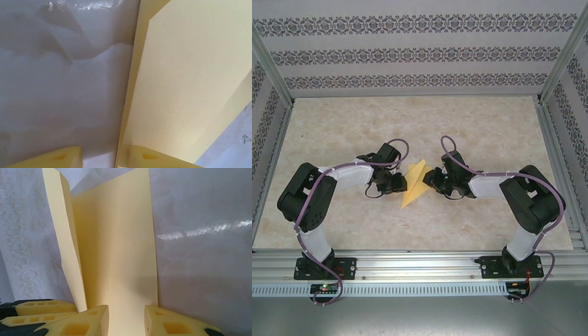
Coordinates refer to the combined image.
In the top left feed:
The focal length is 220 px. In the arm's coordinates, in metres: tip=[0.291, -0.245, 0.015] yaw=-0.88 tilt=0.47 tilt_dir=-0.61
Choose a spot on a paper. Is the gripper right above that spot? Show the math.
Paper: at (196, 68)
Spot straight below the gripper: (101, 150)
Gap right in the image ≈ 0.048 m
Gap up in the image ≈ 0.033 m
Image right, in the arm's axes = (cos(yaw), sin(yaw)) = (cos(-0.88), sin(-0.88)) = (0.637, -0.771)
Image up, in the arm's axes = (-sin(yaw), cos(yaw)) = (0.771, 0.637)
Move = gap right · image right + gap up · image up = 0.048 · (0.637, -0.771) + 0.033 · (0.771, 0.637) = (0.056, -0.016) m
New position = tip + move = (0.291, -0.245) + (0.056, -0.016) = (0.347, -0.261) m
Length of the move = √(0.056² + (-0.016)²) = 0.058 m
Lined up (within 0.02 m)? 0.058 ≥ 0.02, so no
